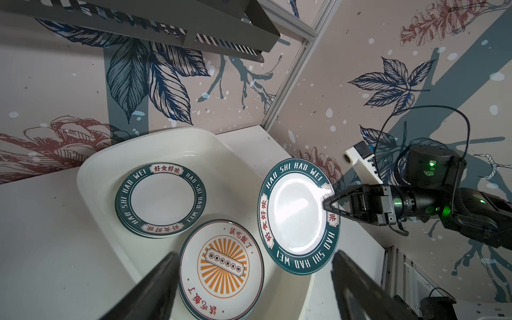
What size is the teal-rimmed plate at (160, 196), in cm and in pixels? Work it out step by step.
Actual size ≈ 17.8 cm
Opposite edges: (160, 162), (160, 237)
Size in the image = 237 - 162 = 75 px
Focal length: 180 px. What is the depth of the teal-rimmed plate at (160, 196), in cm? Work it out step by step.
Distance = focal length * actual size / size in the image = 180 * 17.8 / 75 = 42.7 cm
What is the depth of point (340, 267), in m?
0.085
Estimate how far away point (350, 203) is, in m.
0.354
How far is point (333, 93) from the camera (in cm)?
70.7
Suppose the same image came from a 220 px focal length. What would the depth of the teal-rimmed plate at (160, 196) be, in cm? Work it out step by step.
Distance = focal length * actual size / size in the image = 220 * 17.8 / 75 = 52.2 cm
